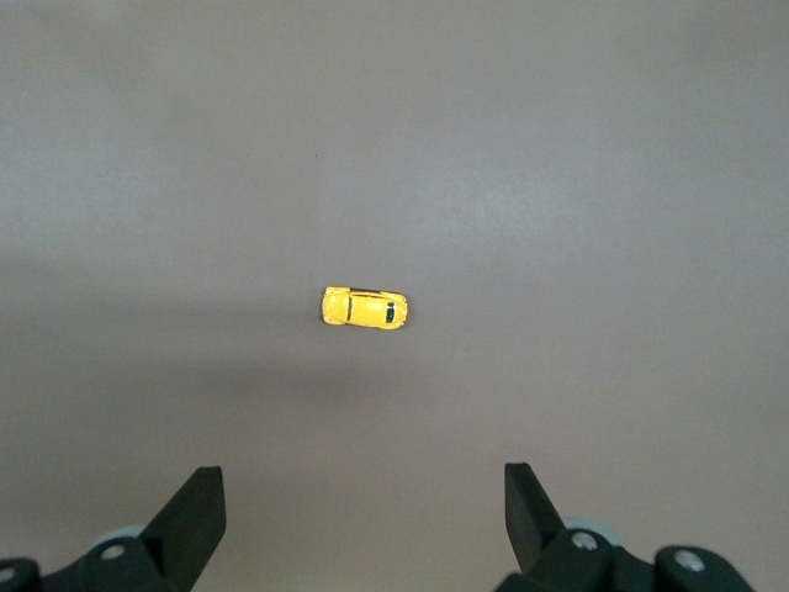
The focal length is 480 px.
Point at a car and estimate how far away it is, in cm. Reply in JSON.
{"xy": [358, 307], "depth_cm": 56.8}
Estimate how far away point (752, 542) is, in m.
0.628
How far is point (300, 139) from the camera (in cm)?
58.9
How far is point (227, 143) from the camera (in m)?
0.592
